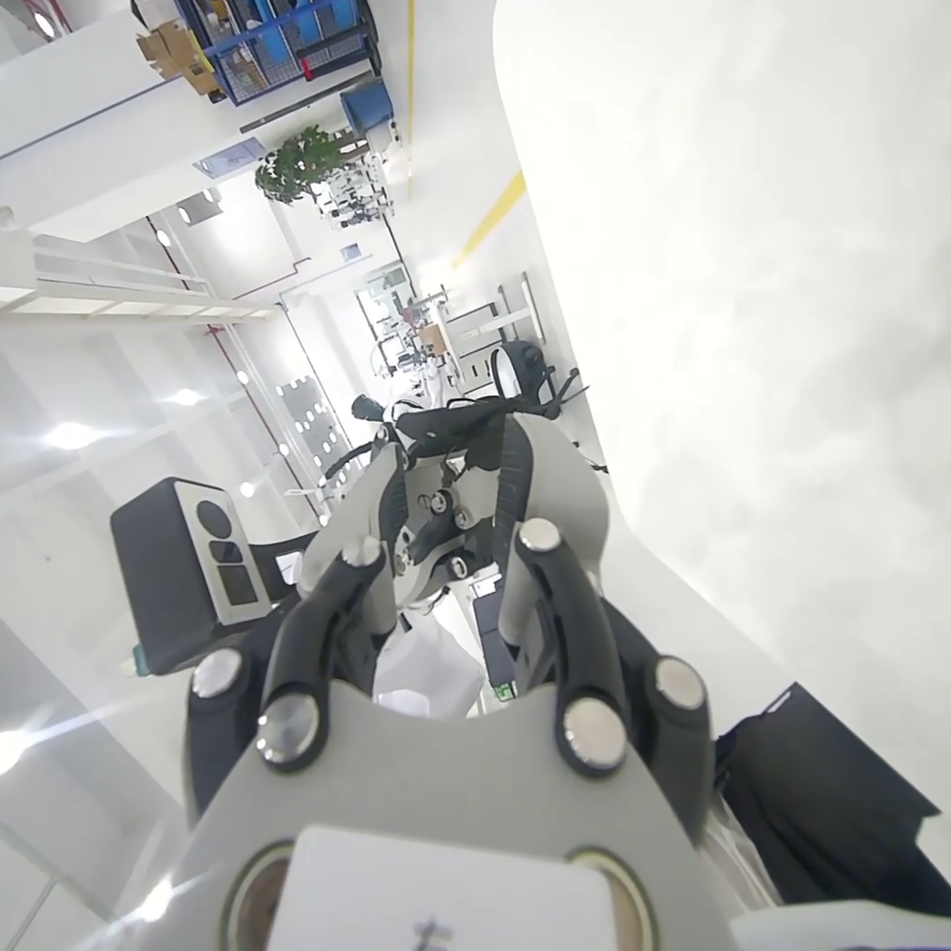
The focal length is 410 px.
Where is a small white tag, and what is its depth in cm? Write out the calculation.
Pixel: (357, 890)
Edge pixels: (285, 888), (608, 888)
Apparent size = 608 - 285 = 323 px
True size ≈ 3.7 cm
Depth = focal length × true size / apparent size = 410 × 3.7 / 323 = 4.7 cm
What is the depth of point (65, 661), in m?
3.583
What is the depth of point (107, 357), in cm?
500.4
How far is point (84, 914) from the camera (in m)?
3.365
